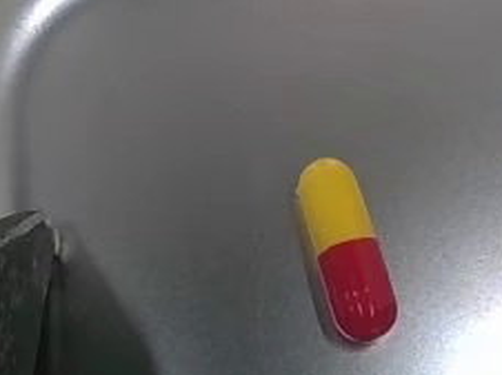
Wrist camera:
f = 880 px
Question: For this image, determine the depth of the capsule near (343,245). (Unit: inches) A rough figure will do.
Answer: 4

